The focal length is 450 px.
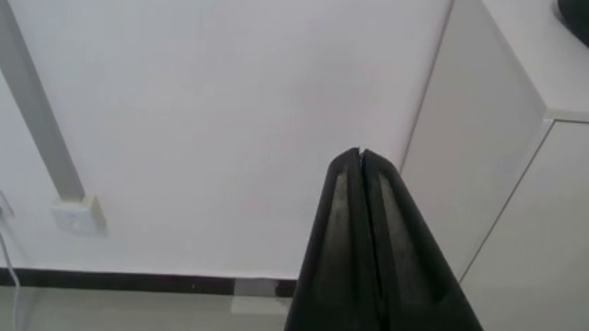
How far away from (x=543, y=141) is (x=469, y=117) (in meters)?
0.134

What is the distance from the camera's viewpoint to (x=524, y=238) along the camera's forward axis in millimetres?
382

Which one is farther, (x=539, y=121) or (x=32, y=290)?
(x=32, y=290)

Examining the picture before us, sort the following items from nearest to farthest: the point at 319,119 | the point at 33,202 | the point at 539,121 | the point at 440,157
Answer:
the point at 539,121
the point at 440,157
the point at 319,119
the point at 33,202

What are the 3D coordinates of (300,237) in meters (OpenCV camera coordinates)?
(0.011, 0.130, 0.811)

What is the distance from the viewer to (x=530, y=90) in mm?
318

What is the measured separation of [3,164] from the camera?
2.326 feet

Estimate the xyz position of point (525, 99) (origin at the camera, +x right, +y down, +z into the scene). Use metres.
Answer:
(0.171, -0.049, 0.325)

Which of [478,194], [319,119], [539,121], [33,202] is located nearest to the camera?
[539,121]

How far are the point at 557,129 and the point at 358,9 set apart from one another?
297mm

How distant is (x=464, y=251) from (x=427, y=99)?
0.228m

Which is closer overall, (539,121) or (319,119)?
(539,121)

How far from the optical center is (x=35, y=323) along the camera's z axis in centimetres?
88.2

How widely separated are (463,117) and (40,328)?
86.1cm

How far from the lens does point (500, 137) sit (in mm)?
364

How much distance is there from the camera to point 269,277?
0.904 metres

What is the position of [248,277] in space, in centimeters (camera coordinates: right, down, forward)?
(-9.0, 22.5, 90.2)

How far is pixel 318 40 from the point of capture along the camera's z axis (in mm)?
557

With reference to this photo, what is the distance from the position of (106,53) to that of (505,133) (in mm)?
473

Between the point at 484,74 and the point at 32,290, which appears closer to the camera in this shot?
the point at 484,74

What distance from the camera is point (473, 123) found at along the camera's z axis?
0.425m

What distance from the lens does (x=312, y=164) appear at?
69.1cm

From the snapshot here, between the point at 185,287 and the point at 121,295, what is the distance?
130 millimetres
